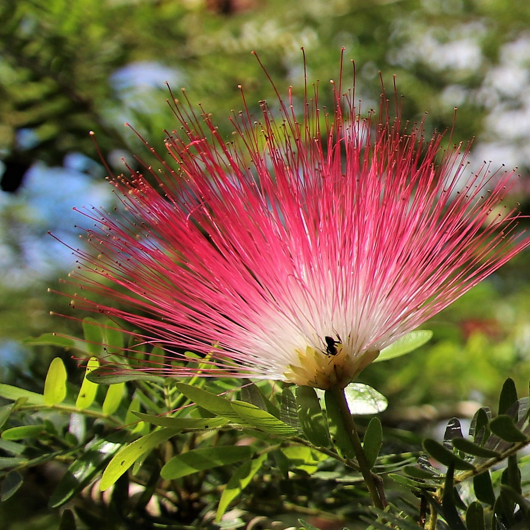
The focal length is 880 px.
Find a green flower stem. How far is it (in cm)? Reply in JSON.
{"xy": [359, 448], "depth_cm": 11.6}
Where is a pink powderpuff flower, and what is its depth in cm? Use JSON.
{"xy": [292, 240], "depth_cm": 14.0}
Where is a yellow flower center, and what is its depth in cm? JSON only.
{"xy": [327, 367], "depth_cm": 13.2}
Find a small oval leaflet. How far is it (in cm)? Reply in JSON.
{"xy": [204, 460], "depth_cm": 12.2}
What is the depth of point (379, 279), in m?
0.138
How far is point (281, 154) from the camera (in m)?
0.140
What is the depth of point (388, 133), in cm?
14.0
